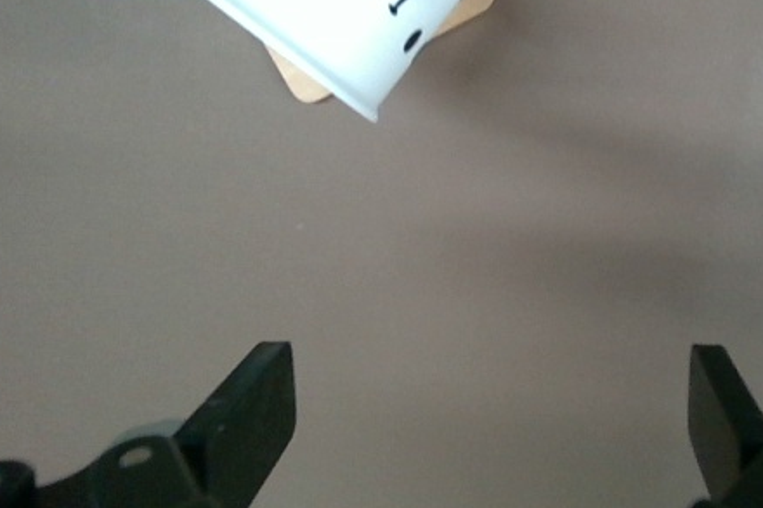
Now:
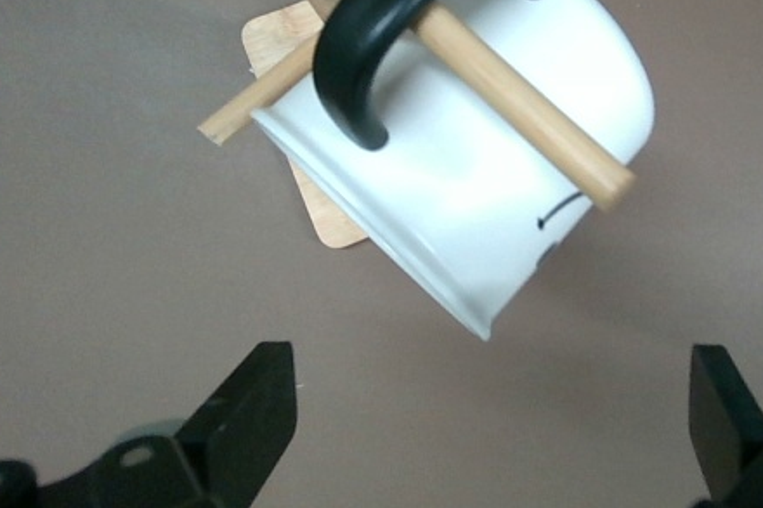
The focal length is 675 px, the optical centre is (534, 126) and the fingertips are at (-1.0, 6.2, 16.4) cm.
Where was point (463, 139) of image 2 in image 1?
out of view
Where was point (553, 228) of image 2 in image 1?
[407, 14]
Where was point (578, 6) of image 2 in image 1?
out of view
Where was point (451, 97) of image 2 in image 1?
out of view
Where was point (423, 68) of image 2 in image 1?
out of view
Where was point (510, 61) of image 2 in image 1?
out of view
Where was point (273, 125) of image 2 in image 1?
out of view
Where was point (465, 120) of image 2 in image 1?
out of view
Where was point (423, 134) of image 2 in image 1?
out of view
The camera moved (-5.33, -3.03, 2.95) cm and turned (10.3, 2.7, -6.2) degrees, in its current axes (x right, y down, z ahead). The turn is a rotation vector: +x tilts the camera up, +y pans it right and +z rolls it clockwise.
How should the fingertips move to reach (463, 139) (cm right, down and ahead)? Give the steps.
In image 1: out of view, so can't triangulate
Estimated depth: about 16.6 cm
Right of the camera = (x - centre x) * depth / focal length = (463 - 534) * 16.6 / 675 = -1.7 cm
Down from the camera = (y - centre y) * depth / focal length = (139 - 126) * 16.6 / 675 = 0.3 cm
Offset = (right, down, depth) - fingertips = (-1.7, 0.3, 16.6) - (-1.0, 6.2, 16.4) = (-0.7, -5.9, 0.2) cm
Is that point where the fingertips would close? no
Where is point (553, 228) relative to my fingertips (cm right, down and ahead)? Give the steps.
In image 1: (407, 14)
Lens distortion: small
Without the rotation = (407, 14) rotated by (-10.3, -2.7, 6.2) degrees = (382, 121)
Disparity in x = 382 - 553 = -171 px
Pixels from centre = 382 - 534 = -152 px
Depth = (focal length * move right - pixels from centre * move ahead) / disparity = (675 * (-5.33) - (-152) * 2.95) / (-171) = (-3597.75 - (-448.4)) / (-171) = -3149.35 / (-171) = 18.4 cm
Right of the camera = (x - centre x) * depth / focal length = (553 - 534) * 18.4 / 675 = 0.5 cm
Down from the camera = (y - centre y) * depth / focal length = (228 - 126) * 18.4 / 675 = 2.8 cm
Offset = (right, down, depth) - fingertips = (0.5, 2.8, 18.4) - (-1.0, 6.2, 16.4) = (1.5, -3.4, 2.0) cm
Is that point where the fingertips would close? no
